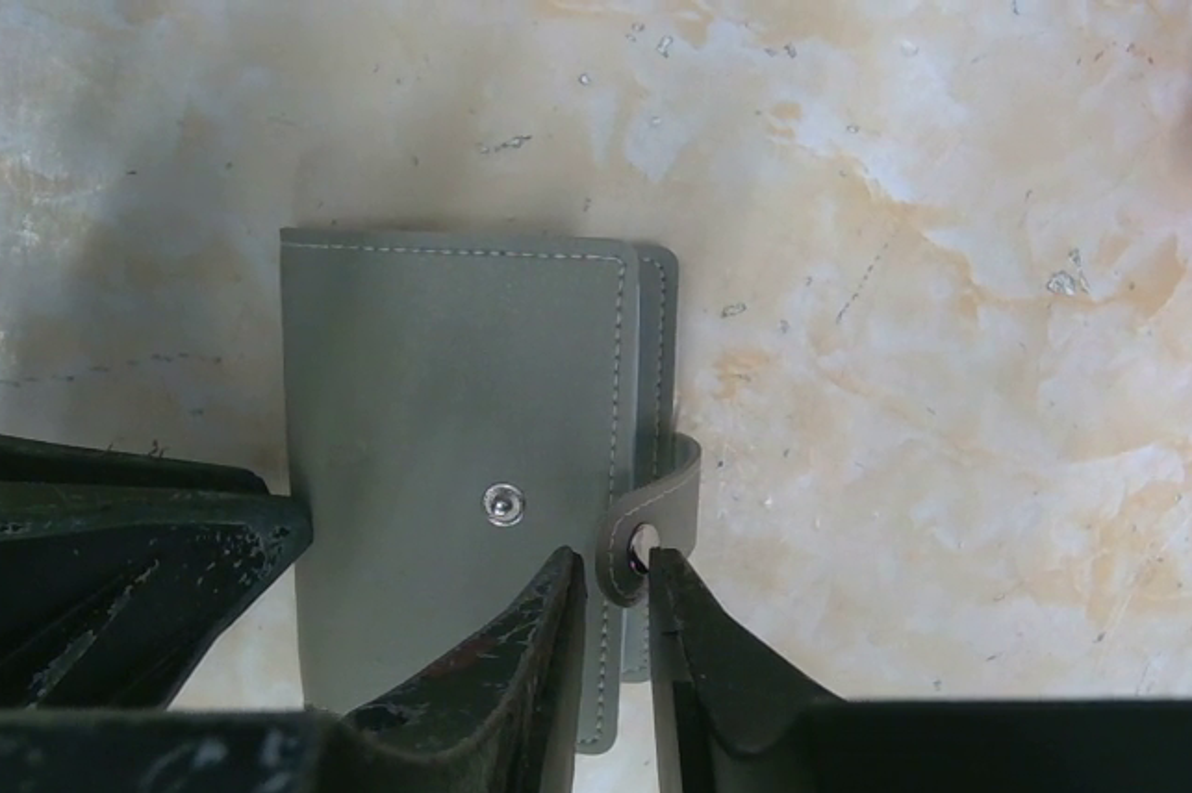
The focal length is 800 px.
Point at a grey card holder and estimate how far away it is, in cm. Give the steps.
Position in the image: (490, 453)
Edge pixels: (293, 490), (696, 490)
Apparent size = 696 - 293 = 403 px
Physical size ~ 8.3 cm
Depth = focal length * physical size / apparent size = 800 * 8.3 / 403 = 16.5 cm
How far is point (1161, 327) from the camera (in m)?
0.208
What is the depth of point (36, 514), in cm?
10.9
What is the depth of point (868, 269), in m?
0.191
